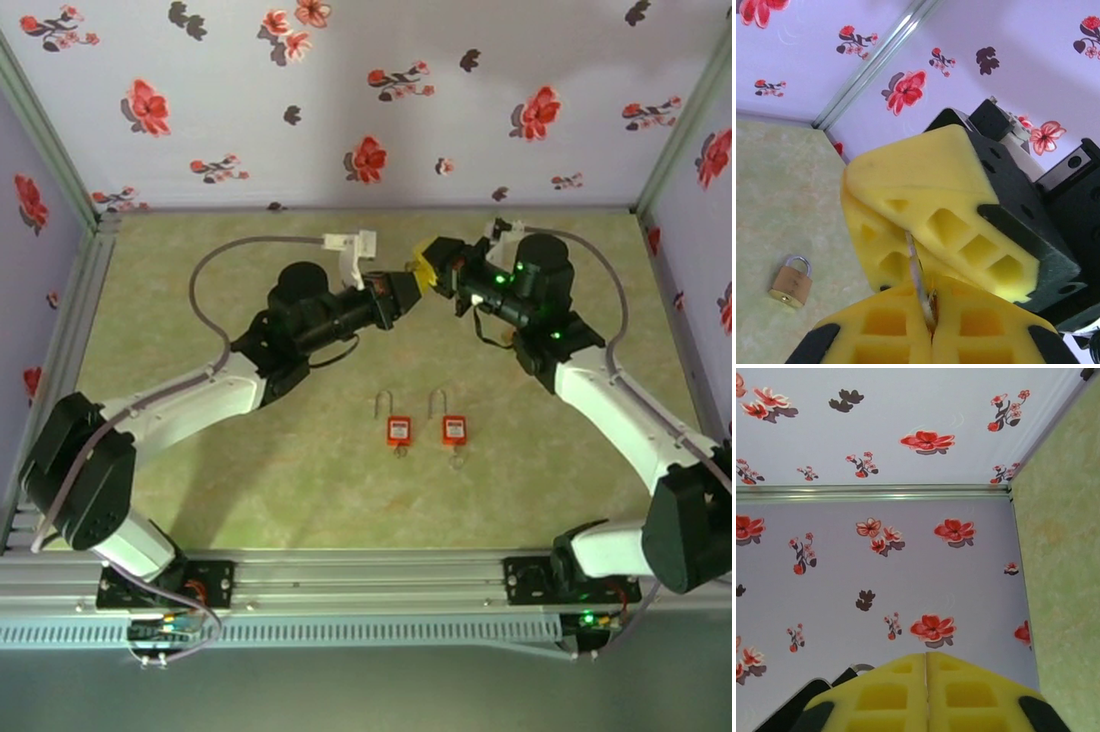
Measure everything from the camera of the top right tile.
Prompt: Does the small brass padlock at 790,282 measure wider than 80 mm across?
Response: no

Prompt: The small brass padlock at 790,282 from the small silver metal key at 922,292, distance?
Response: roughly 37.3 cm

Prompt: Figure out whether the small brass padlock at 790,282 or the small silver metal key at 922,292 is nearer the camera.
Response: the small silver metal key

